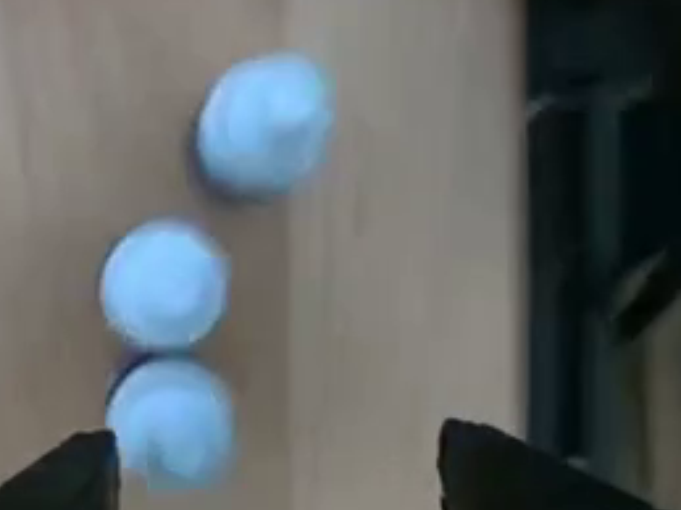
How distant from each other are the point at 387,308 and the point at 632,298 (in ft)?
0.159

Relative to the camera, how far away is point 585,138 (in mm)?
174

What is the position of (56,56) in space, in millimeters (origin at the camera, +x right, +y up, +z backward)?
(-50, 35, -145)

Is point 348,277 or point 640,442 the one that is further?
point 640,442

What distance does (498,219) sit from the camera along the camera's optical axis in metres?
0.170

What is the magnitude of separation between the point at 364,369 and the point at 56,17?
0.085 m

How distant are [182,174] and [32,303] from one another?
0.035 metres

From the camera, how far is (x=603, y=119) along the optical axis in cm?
17.4

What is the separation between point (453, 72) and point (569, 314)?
0.171 ft

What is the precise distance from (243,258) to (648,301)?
7.7cm

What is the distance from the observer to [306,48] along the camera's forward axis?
158mm

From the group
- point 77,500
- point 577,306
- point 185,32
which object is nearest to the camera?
point 77,500

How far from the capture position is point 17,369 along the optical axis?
14.3 cm

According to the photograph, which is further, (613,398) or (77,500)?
(613,398)

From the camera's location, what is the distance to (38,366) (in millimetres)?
144

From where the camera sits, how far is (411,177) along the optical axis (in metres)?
0.164

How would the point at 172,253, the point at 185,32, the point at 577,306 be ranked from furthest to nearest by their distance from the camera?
1. the point at 577,306
2. the point at 185,32
3. the point at 172,253

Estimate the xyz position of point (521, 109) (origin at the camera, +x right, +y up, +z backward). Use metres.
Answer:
(0.033, 0.027, -0.170)

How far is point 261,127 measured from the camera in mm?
111

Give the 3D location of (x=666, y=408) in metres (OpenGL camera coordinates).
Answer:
(0.064, -0.031, -0.183)

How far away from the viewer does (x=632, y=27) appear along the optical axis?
151mm

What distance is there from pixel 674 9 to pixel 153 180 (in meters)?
0.087

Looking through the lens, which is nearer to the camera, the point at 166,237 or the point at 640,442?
the point at 166,237
